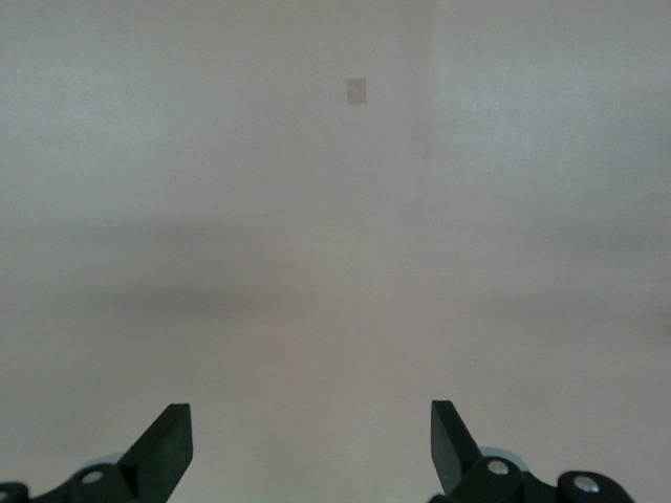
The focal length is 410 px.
the spot at pixel column 185, row 33 depth estimate: 485 mm.
depth at the spot at pixel column 572, row 362: 573 mm.
the spot at pixel column 166, row 124 range from camera: 507 mm.
Euclidean the spot at pixel column 165, row 248–the spot at pixel column 403, row 430: 426 mm.
depth to the spot at pixel column 165, row 248: 541 mm.
